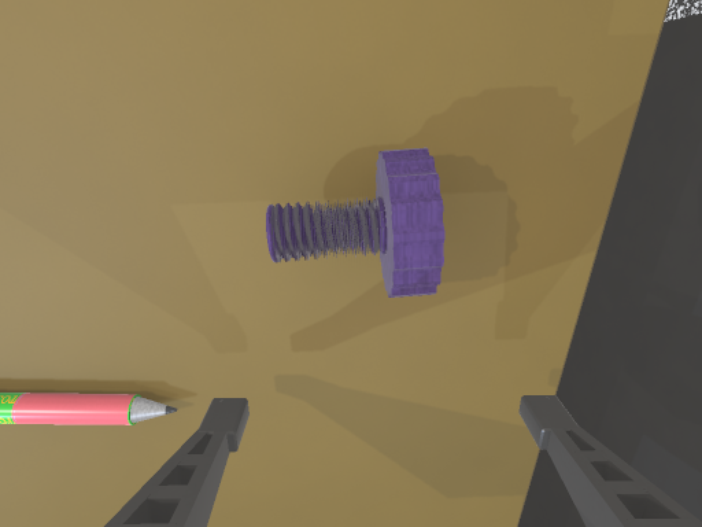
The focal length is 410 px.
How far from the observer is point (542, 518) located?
0.708 m

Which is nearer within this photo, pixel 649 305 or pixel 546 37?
pixel 546 37

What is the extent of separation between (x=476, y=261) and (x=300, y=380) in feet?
0.245

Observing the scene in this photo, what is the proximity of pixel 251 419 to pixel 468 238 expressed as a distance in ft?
0.337

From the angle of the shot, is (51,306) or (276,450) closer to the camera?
(51,306)

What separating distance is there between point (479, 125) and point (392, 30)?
3.5 centimetres

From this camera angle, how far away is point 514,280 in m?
0.136

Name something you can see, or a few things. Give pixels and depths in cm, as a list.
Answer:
- bolt (372, 225): 10.1 cm

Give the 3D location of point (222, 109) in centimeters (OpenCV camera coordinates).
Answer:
(-3.6, -4.3, 11.3)

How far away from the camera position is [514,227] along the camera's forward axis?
5.10 inches

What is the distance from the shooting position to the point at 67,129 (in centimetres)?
11.3

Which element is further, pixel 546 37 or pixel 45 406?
pixel 45 406

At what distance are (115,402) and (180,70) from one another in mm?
109

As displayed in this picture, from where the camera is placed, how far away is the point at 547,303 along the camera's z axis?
14.0 cm

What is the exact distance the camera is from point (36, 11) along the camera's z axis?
103 mm

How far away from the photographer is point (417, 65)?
111 millimetres

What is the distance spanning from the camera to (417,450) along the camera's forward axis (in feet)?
0.531

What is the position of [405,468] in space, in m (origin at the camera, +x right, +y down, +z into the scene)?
(0.022, 0.083, 0.165)
